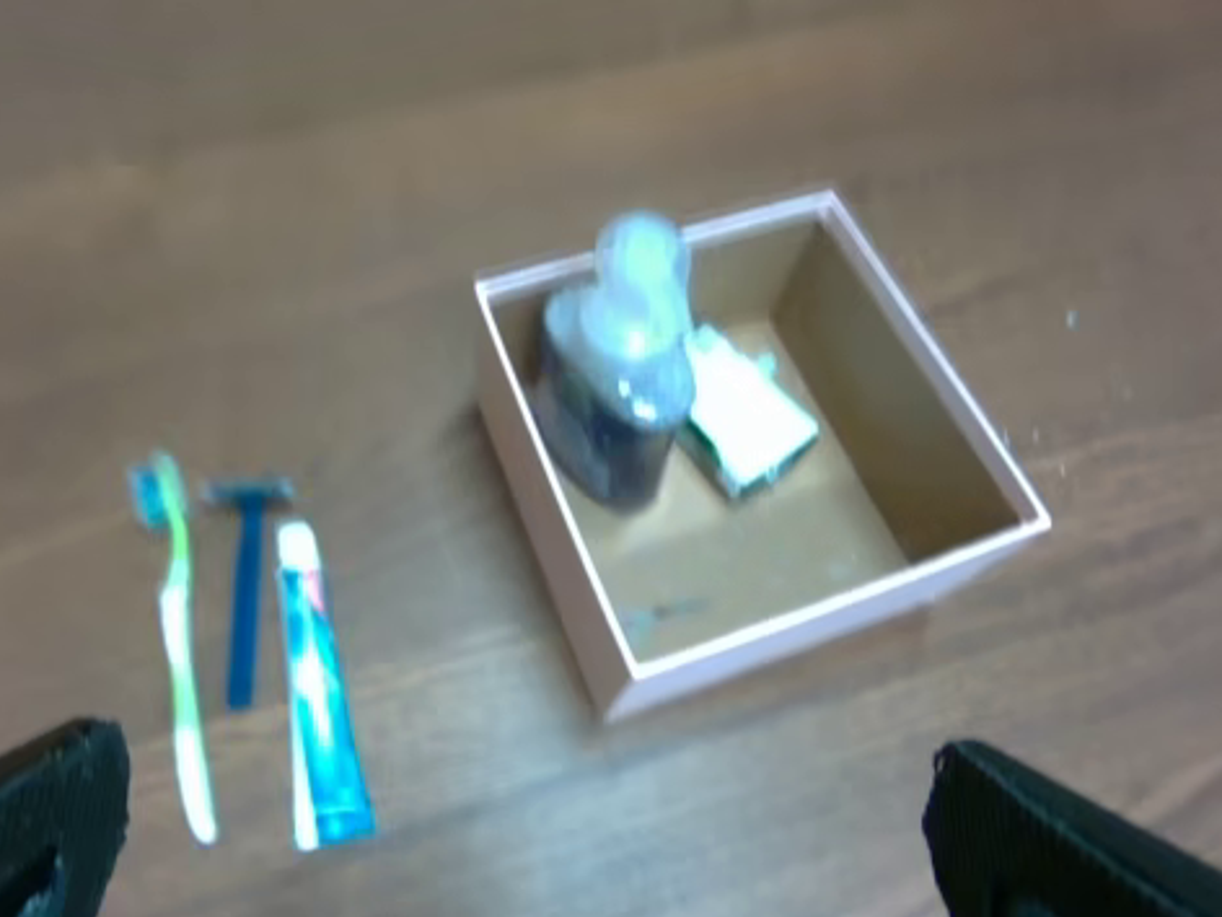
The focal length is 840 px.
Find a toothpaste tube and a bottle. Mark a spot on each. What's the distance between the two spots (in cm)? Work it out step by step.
Toothpaste tube: pixel (332, 819), depth ≈ 37.3 cm
Bottle: pixel (614, 379), depth ≈ 34.9 cm
Gap in the image plane ≈ 22.9 cm
Depth gap = 37.3 - 34.9 = 2.4 cm
Total distance = sqrt(gap in the image plane^2 + depth gap^2) = sqrt(22.9^2 + 2.4^2) = 23.0 cm
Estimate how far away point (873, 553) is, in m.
0.436
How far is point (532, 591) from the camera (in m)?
0.423
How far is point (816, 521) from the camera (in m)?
0.443
